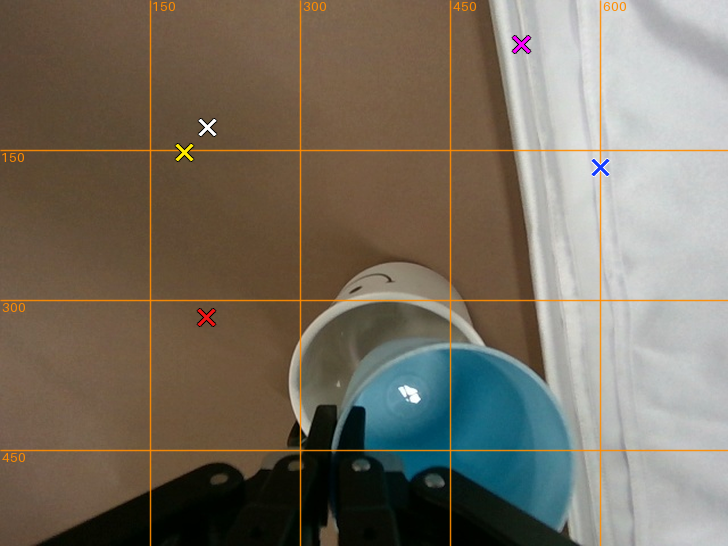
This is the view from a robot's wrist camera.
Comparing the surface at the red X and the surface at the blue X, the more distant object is the surface at the red X.
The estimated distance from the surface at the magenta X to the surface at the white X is 6.8 in.
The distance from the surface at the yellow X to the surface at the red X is 3.9 in.
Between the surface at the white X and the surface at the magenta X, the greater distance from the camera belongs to the surface at the white X.
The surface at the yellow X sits 10.0 in from the camera.
